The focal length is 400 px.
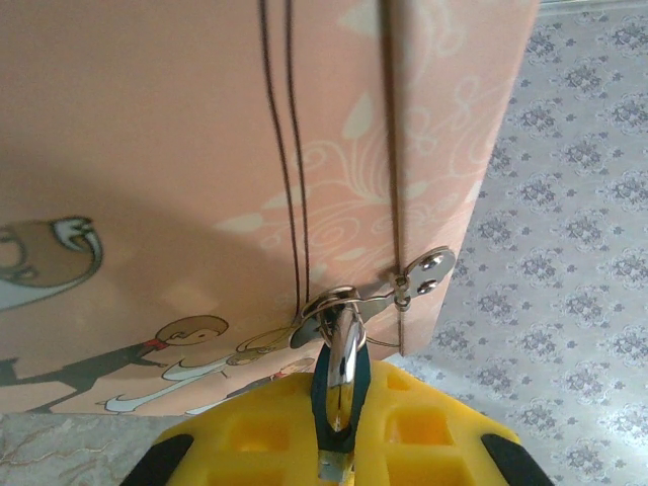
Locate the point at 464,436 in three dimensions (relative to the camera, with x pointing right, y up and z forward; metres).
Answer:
(0.021, -0.030, 0.061)

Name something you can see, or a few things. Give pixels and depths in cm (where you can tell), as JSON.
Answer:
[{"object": "pink tin", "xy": [204, 152]}, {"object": "padlock", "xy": [339, 400], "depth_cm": 7.1}]

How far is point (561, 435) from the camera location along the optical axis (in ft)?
1.983

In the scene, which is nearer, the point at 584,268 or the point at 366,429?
the point at 366,429

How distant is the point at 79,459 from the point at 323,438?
0.177 m

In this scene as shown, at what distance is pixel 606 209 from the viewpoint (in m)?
0.599

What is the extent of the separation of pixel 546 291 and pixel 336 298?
0.626m

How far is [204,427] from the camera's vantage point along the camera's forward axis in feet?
0.212

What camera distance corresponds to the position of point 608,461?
1.945 ft

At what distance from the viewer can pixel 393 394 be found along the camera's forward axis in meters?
0.076

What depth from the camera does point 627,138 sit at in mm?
596

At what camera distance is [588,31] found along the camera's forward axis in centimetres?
60.8

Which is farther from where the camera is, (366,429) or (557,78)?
(557,78)

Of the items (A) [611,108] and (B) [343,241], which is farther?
(A) [611,108]

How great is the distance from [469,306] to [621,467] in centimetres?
32.1

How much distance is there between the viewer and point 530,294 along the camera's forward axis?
616mm

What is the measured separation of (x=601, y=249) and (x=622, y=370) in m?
0.183

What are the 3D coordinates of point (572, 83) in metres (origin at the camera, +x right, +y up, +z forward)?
(0.379, 0.249, 0.611)
